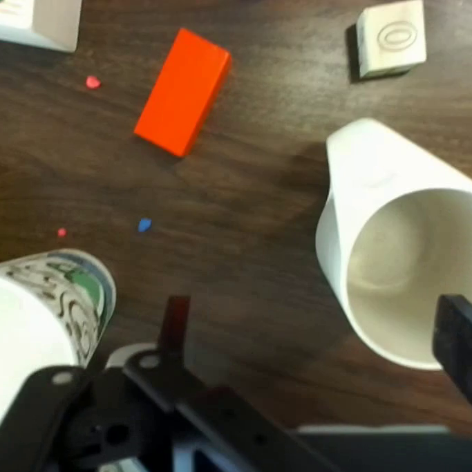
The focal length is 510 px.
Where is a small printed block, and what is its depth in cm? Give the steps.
Position in the image: (392, 43)
Opposite edges: (357, 41), (424, 36)
Size in pixels = sqrt((424 - 357)^2 + (41 - 36)^2) = 67 px
True size: about 3.2 cm
Distance = focal length * true size / size in pixels = 510 * 3.2 / 67 = 24.4 cm
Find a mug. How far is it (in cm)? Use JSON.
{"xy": [422, 237], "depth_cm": 30.0}
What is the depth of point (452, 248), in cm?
28.0
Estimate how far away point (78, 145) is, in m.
0.304
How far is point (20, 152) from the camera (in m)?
0.307
